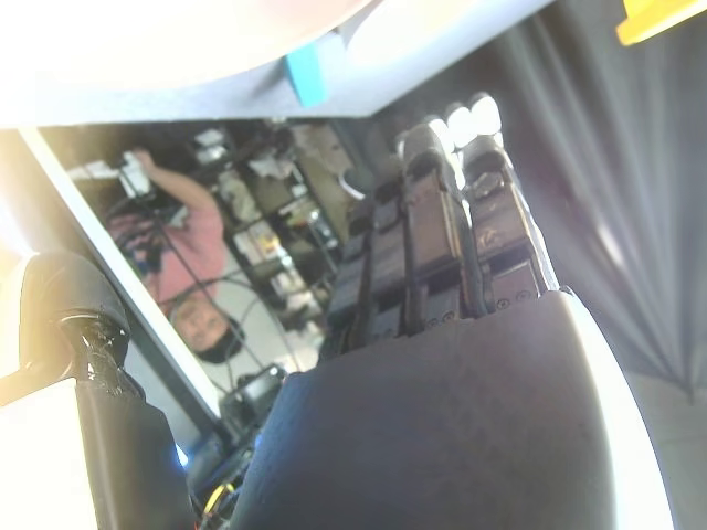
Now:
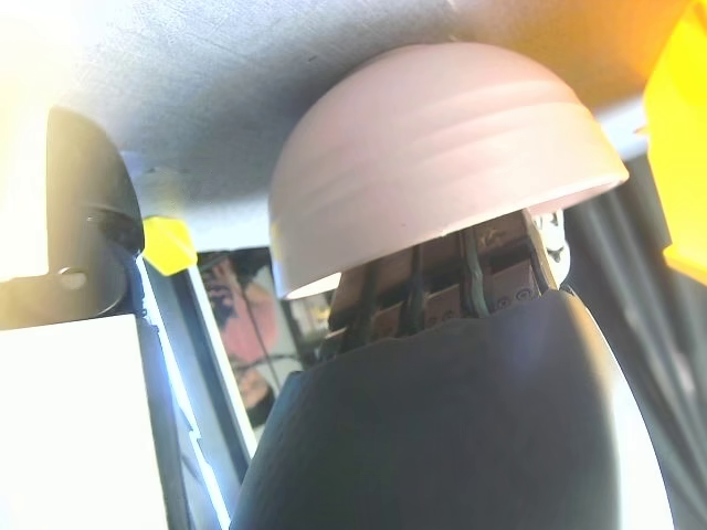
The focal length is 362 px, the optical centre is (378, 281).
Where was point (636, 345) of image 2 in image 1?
[585, 215]
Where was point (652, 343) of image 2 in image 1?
[600, 211]
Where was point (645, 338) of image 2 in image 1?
[593, 207]
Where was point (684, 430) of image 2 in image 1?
[633, 291]
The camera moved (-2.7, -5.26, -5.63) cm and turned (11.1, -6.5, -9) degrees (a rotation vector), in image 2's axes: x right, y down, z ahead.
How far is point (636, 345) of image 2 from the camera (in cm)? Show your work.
Match in image 1: (585, 215)
Lens distortion: small
Without the rotation = (585, 215) rotated by (-11.1, 6.5, 9) degrees = (644, 322)
Shift in y = 322 − 345 = -23 px
Pixels from centre = 322 − 281 = 41 px
Depth = (focal length × move down − pixels from centre × move ahead) / shift = (362 × (-5.26) − 41 × (-5.63)) / (-23) = (-1904.12 − (-230.83)) / (-23) = -1673.29 / (-23) = 72.8 cm
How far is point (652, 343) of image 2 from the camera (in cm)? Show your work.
Match in image 1: (600, 211)
Lens distortion: small
Without the rotation = (600, 211) rotated by (-11.1, 6.5, 9) degrees = (662, 320)
Shift in y = 320 − 343 = -23 px
Pixels from centre = 320 − 281 = 39 px
Depth = (focal length × move down − pixels from centre × move ahead) / shift = (362 × (-5.26) − 39 × (-5.63)) / (-23) = (-1904.12 − (-219.57)) / (-23) = -1684.55 / (-23) = 73.2 cm
